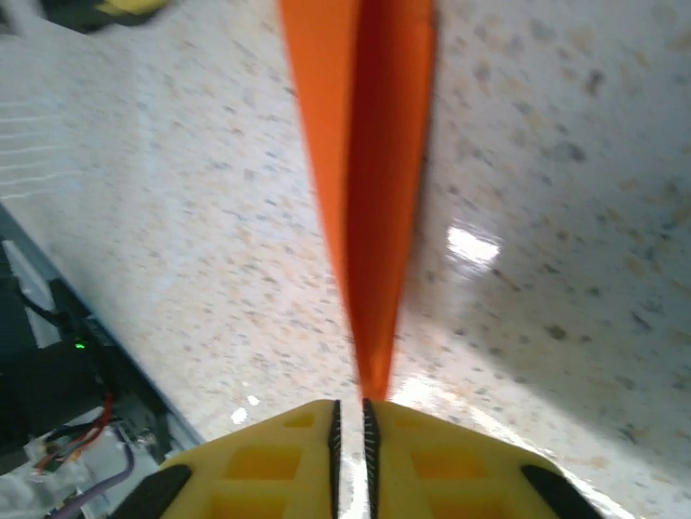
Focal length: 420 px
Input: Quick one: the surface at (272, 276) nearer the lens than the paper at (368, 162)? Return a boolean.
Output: false
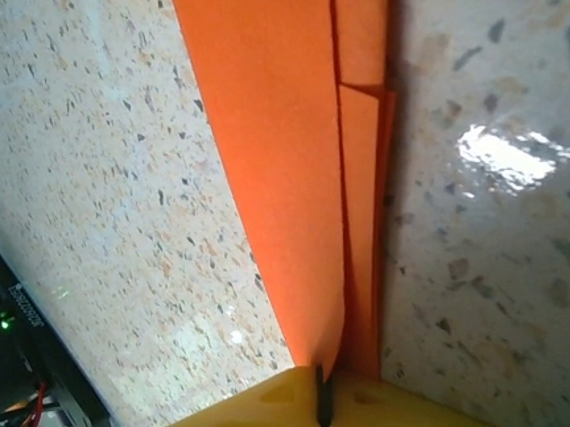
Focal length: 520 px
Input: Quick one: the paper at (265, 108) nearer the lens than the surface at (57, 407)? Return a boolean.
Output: true
